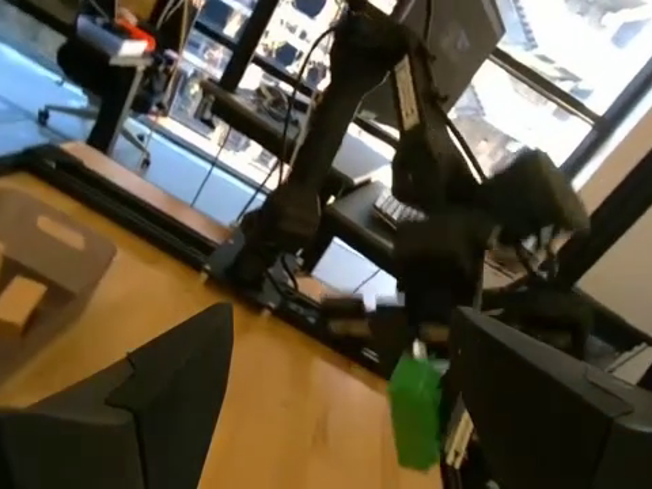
farther item, the point at 197,353 vs the point at 307,186: point at 307,186
more remote of the point at 246,352 and the point at 165,131: point at 165,131
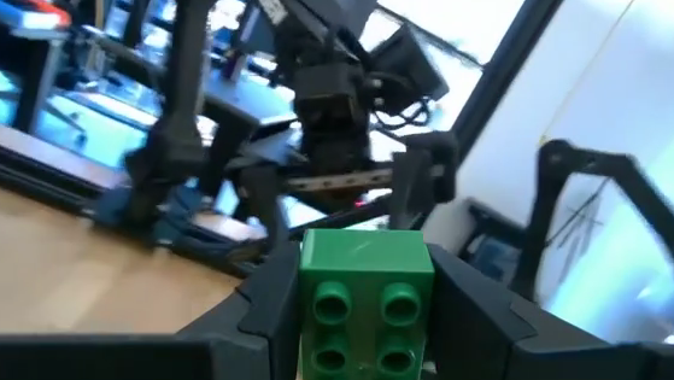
farther item, the point at 609,286 vs the point at 326,144: point at 609,286
more remote of the point at 35,130 and the point at 627,129: point at 627,129
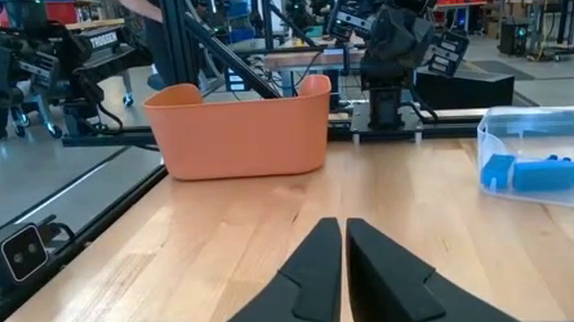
farther item, the point at 49,169 vs the point at 240,217: point at 49,169
more remote of the point at 306,198 and the point at 63,159: point at 63,159
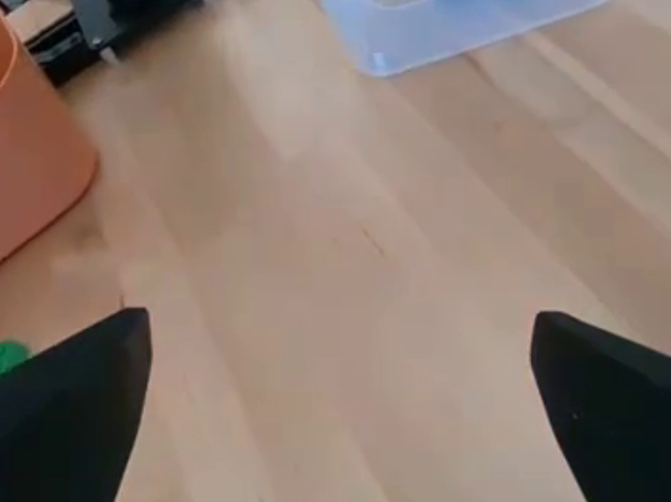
farther item, the point at 309,410 vs the point at 577,65: point at 577,65
more remote of the point at 607,404 and the point at 380,363: point at 380,363
